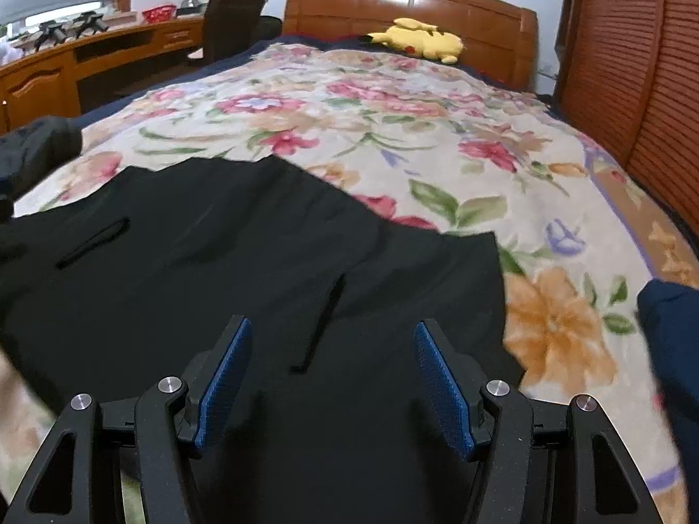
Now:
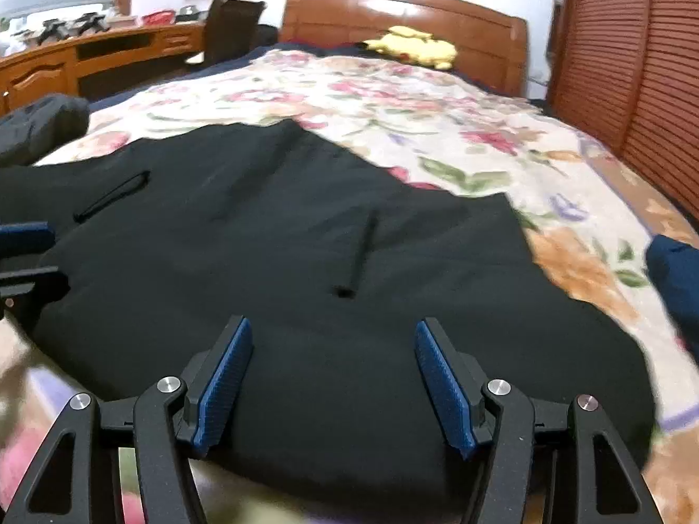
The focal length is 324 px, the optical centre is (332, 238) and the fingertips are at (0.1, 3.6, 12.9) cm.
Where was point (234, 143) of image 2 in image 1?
[211, 186]
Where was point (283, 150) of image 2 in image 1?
[258, 197]
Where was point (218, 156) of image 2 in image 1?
[194, 203]
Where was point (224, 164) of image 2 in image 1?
[199, 217]
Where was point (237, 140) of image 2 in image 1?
[215, 182]
